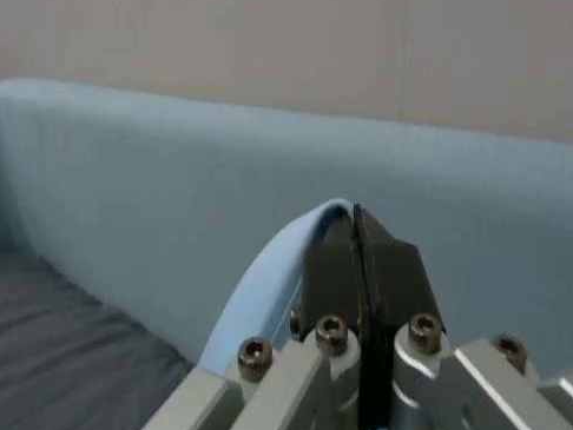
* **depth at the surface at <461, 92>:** 51.0 cm
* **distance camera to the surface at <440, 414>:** 8.2 cm
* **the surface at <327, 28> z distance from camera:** 59.9 cm
